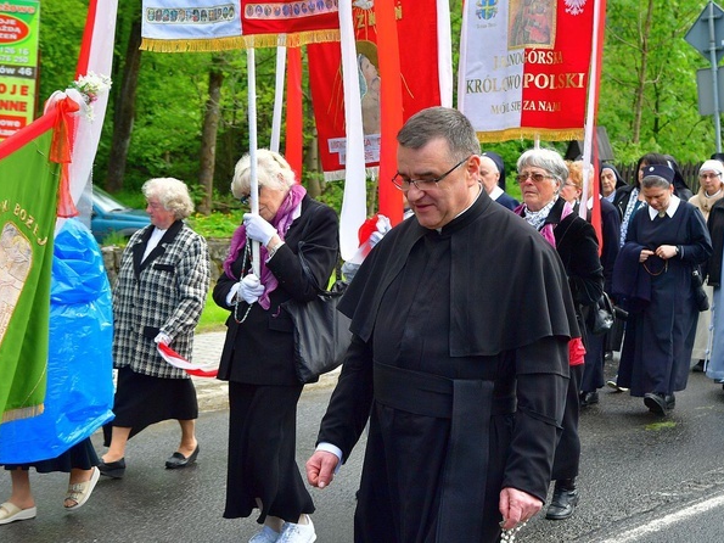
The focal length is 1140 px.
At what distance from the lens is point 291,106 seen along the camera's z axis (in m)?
6.69

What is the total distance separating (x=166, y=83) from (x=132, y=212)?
6078 millimetres

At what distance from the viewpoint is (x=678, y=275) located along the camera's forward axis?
9.11 m

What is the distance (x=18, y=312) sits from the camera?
182 inches

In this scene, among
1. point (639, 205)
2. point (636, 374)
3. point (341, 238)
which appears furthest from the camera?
point (639, 205)

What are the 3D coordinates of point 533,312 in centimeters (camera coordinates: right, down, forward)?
(52, 12, 345)

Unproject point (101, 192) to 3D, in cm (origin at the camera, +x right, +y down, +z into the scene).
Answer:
(-427, -129, 1871)

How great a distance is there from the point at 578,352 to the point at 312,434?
9.44 ft

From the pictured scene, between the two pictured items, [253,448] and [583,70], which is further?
[583,70]

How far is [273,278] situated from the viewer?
213 inches

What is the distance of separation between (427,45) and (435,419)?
135 inches

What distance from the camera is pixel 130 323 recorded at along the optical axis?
7.09 meters

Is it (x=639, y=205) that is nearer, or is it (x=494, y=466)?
(x=494, y=466)

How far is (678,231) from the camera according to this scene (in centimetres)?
896

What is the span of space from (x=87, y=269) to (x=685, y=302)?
5.13 meters

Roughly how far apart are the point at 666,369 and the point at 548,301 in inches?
230

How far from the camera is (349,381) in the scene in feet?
12.7

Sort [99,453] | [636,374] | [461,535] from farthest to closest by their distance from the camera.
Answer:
[636,374] → [99,453] → [461,535]

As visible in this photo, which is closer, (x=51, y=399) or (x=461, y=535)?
(x=461, y=535)

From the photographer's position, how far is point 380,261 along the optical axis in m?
3.85

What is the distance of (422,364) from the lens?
3493mm

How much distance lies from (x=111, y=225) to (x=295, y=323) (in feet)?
41.3

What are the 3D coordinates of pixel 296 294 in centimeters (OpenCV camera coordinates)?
(-31, 10, 530)
